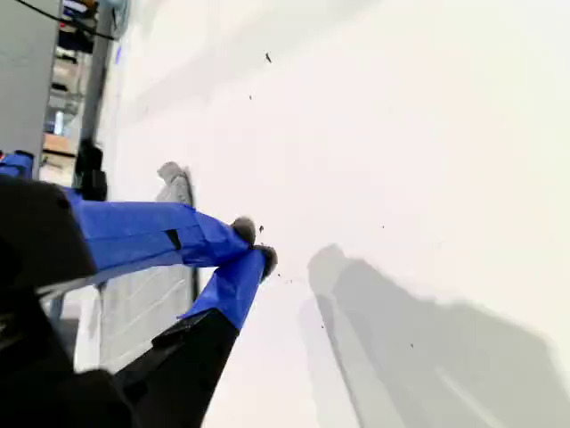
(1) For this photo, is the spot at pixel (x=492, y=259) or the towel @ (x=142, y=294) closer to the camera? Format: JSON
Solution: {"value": "spot at pixel (x=492, y=259)"}
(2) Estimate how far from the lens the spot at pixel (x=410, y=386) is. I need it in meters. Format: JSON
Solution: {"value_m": 0.116}
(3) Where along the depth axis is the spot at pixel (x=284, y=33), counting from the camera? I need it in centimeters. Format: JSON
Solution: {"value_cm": 19.3}
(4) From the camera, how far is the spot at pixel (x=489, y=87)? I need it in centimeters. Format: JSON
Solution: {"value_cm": 10.4}
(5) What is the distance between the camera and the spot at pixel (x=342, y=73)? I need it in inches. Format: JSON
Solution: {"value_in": 6.0}
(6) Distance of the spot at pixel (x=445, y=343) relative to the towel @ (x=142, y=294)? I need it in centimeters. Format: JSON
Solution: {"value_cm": 29.4}
